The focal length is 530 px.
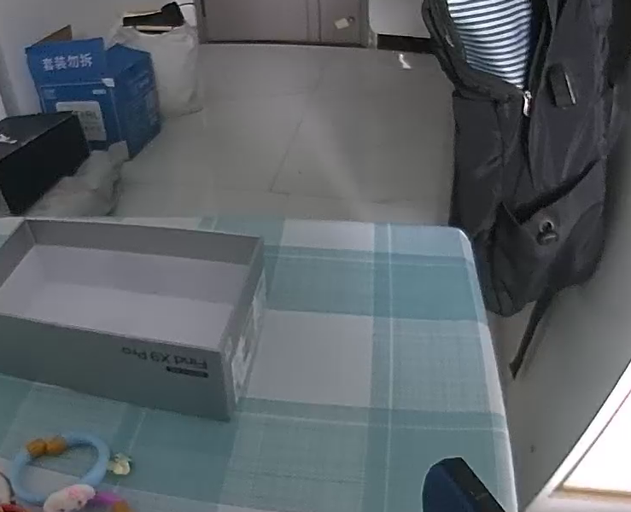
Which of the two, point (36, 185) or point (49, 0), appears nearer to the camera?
point (36, 185)

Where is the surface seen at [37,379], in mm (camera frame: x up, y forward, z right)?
(-79, 301, -179)

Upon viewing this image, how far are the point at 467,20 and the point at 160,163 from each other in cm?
116.4

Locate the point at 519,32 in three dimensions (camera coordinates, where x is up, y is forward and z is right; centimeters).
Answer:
(21.3, 44.8, 20.3)

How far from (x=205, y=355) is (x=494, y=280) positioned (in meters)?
0.397

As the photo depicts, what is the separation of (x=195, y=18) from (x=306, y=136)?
1280 millimetres

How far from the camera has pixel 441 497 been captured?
9.7 centimetres

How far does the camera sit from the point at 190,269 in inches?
13.68

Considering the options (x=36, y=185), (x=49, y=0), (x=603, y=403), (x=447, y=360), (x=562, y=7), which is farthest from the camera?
(x=49, y=0)

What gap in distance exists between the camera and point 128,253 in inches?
13.71

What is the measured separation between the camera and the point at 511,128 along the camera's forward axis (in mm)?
484

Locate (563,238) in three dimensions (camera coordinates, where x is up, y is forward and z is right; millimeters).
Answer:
(22, 486, 249)

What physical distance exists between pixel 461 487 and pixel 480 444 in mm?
206

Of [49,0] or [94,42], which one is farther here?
[49,0]

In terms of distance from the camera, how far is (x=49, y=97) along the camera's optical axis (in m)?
1.343

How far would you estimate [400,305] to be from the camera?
36.7 centimetres

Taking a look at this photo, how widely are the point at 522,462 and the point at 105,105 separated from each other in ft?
4.298

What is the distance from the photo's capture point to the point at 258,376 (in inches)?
12.47

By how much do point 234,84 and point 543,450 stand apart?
1730 mm

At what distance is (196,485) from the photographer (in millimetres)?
257

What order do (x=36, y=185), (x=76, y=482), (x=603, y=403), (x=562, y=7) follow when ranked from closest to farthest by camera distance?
1. (x=76, y=482)
2. (x=562, y=7)
3. (x=603, y=403)
4. (x=36, y=185)

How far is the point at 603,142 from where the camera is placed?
1.459 ft
